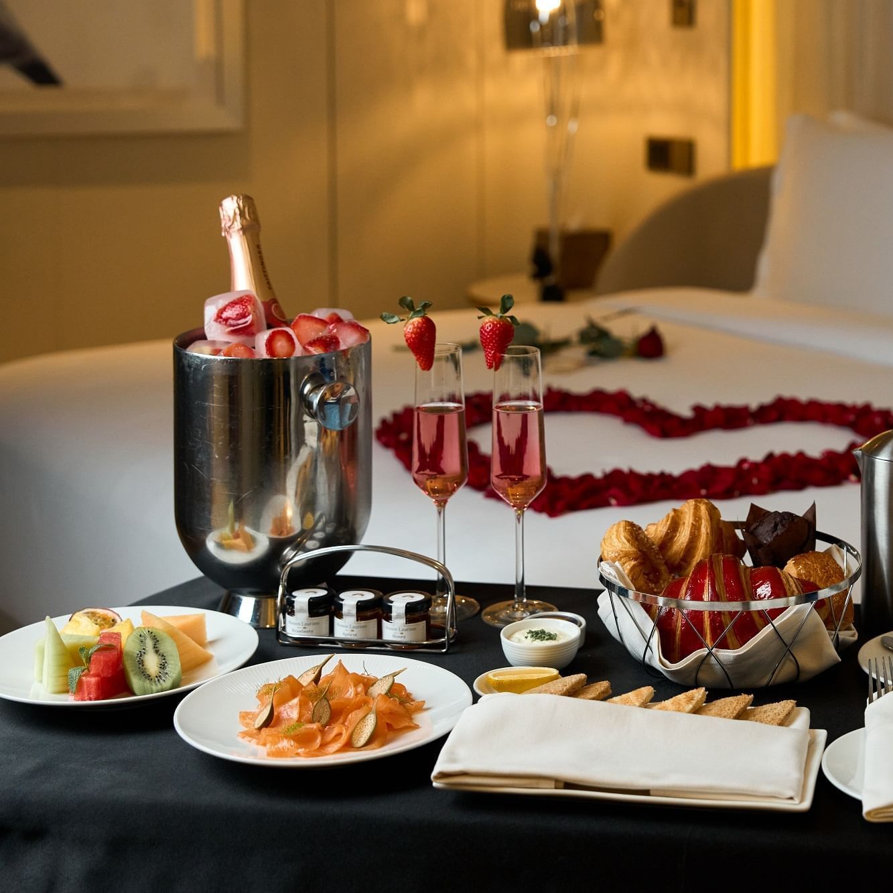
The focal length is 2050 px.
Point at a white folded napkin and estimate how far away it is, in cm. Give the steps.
Location: (620, 749)
Edge pixels: (446, 739), (802, 760)
Apparent size = sqrt((802 - 446)**2 + (760 - 739)**2) = 357 px
Real size ~ 26.2 cm
Distance from the camera = focal length * real size / apparent size = 2050 * 26.2 / 357 = 150.4 cm
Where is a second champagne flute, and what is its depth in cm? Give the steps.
Location: (442, 447)
Edge pixels: (437, 345), (450, 626)
Apparent size = sqrt((450 - 437)**2 + (626 - 345)**2) = 281 px
Real size ~ 25.1 cm
Distance from the camera = focal length * real size / apparent size = 2050 * 25.1 / 281 = 183.1 cm
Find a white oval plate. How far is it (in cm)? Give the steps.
Location: (240, 695)
Edge pixels: (173, 721), (470, 697)
Apparent size = sqrt((470 - 173)**2 + (721 - 697)**2) = 298 px
Real size ~ 23.2 cm
Distance from the camera = focal length * real size / apparent size = 2050 * 23.2 / 298 = 159.6 cm
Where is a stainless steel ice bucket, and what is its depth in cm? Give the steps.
Location: (269, 465)
Edge pixels: (250, 621), (283, 361)
Apparent size = sqrt((283 - 250)**2 + (621 - 361)**2) = 262 px
Real size ~ 23.0 cm
Distance from the camera = focal length * real size / apparent size = 2050 * 23.0 / 262 = 180.0 cm
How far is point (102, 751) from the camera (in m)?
1.556
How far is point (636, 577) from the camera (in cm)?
168.6
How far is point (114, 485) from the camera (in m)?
2.493
